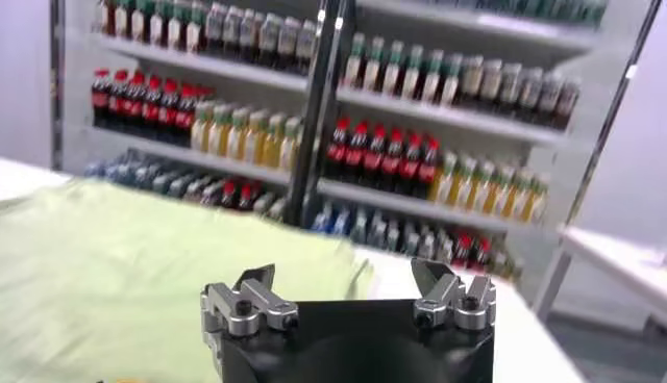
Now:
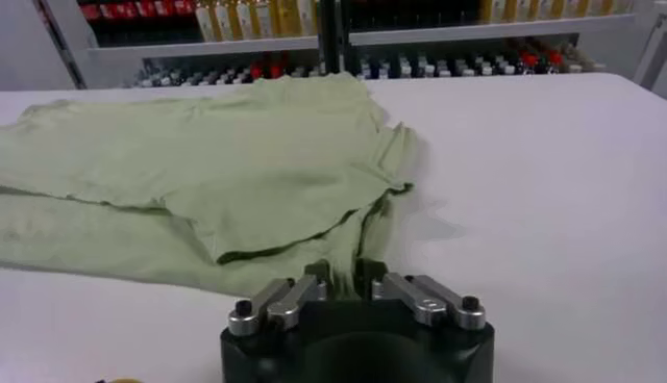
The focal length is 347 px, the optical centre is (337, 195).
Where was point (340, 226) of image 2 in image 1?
hidden
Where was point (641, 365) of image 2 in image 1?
out of view
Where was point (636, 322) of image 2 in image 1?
out of view
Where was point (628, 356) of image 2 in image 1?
out of view
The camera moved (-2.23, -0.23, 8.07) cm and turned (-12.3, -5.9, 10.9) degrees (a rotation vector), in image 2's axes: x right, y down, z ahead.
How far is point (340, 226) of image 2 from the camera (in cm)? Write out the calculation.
Match in image 1: hidden, so can't triangulate
Depth by eye ≈ 27.7 cm
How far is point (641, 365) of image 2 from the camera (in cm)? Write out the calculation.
Match in image 1: out of view, so can't triangulate
Depth by eye ≈ 18.0 cm
